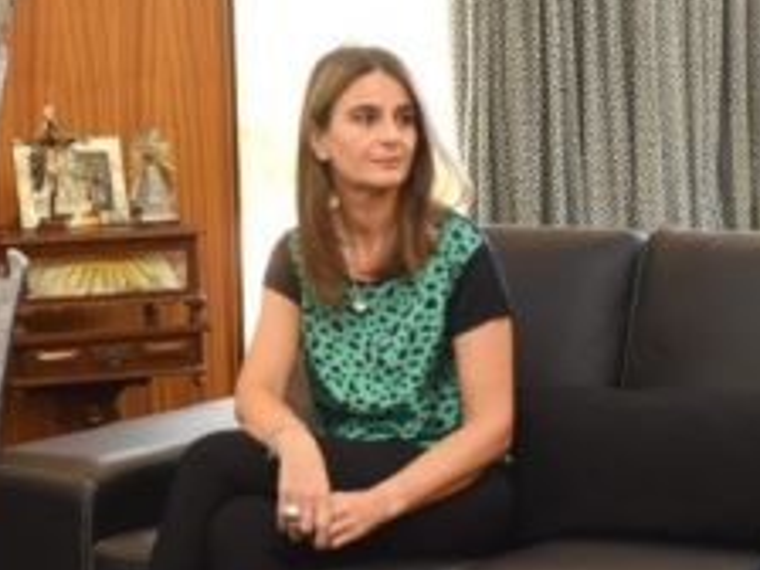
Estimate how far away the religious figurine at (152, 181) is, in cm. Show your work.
Endpoints: (151, 127), (155, 223)
Real size ≈ 21.5 cm
Apparent size = sqrt((155 - 151)^2 + (223 - 127)^2) = 96 px
Focal length ≈ 2160 px
Depth = focal length * real size / apparent size = 2160 * 21.5 / 96 = 483.8 cm
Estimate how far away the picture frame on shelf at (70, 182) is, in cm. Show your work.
Endpoints: (14, 184), (126, 176)
Real size ≈ 24.6 cm
Apparent size = sqrt((126 - 14)^2 + (184 - 176)^2) = 112 px
Depth = focal length * real size / apparent size = 2160 * 24.6 / 112 = 474.4 cm
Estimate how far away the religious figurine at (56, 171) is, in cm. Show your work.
Endpoints: (52, 105), (52, 223)
Real size ≈ 25.6 cm
Apparent size = 223 - 105 = 118 px
Depth = focal length * real size / apparent size = 2160 * 25.6 / 118 = 468.6 cm
